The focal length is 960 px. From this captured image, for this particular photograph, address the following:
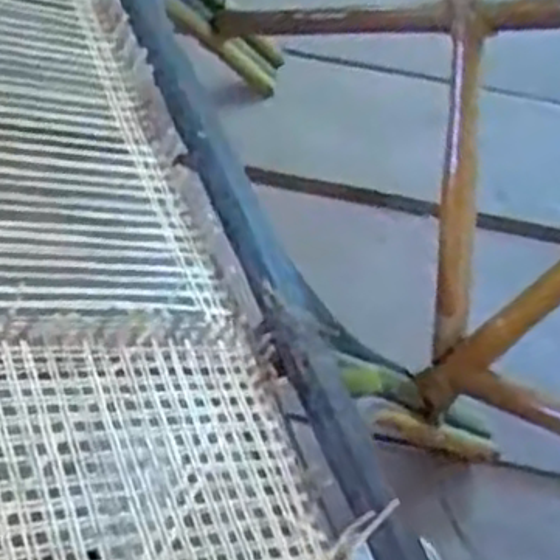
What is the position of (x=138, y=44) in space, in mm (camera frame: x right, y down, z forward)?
(-122, -203, 821)

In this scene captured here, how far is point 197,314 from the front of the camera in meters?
0.67

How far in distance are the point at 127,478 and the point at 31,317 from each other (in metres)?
0.12

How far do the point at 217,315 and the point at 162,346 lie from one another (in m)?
0.06

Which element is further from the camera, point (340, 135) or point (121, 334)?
point (340, 135)

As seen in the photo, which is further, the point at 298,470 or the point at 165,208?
the point at 165,208

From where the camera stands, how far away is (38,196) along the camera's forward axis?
0.68 metres

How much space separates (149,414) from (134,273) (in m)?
0.13

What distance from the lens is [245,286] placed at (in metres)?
0.70

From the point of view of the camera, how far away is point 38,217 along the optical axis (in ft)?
2.19

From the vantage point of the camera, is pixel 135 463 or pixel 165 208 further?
pixel 165 208

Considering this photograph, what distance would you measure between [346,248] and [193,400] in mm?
551

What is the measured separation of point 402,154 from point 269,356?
627 millimetres

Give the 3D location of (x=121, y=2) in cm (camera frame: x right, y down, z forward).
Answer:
(-14.0, -24.6, 84.3)

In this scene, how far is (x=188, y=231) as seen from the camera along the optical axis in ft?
2.37

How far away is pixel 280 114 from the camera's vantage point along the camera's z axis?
49.26 inches

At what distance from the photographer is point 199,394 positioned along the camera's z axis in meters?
0.61

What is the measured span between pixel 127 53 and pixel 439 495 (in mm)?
512

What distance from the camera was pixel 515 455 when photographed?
3.228 ft

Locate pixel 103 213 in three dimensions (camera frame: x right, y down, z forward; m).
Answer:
(-0.131, -0.049, 0.702)

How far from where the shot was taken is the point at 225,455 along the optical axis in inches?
23.22

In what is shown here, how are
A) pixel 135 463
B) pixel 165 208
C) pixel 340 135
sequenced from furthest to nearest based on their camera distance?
1. pixel 340 135
2. pixel 165 208
3. pixel 135 463

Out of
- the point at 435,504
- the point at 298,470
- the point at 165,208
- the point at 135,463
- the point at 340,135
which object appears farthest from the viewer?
the point at 340,135
